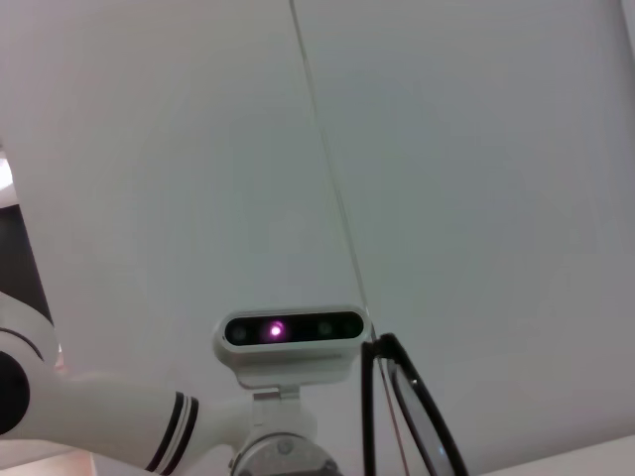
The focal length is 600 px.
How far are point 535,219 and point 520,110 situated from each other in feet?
0.460

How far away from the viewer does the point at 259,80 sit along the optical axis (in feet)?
2.499

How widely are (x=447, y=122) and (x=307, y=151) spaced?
0.183 m

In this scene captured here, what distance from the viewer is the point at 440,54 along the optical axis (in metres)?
0.757

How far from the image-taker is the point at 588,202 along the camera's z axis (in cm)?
77.7

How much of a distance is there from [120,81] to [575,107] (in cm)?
57.5

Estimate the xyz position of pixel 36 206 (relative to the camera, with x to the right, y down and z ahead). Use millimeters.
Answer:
(-367, -42, 773)

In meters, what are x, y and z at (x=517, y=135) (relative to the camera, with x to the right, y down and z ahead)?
(0.245, -0.132, 0.767)

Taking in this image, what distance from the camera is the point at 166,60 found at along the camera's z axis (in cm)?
76.1

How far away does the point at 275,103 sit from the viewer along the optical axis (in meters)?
0.764

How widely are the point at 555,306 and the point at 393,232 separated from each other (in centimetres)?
23.2

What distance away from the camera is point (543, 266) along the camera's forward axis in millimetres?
783

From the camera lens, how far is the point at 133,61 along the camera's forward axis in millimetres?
762

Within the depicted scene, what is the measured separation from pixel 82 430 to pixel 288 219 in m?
0.408

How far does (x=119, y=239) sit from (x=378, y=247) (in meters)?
0.333

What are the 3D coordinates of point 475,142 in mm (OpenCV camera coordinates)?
(193, -124, 768)

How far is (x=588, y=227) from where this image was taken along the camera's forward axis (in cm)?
78.0

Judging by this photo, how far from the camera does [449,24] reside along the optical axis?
0.754m
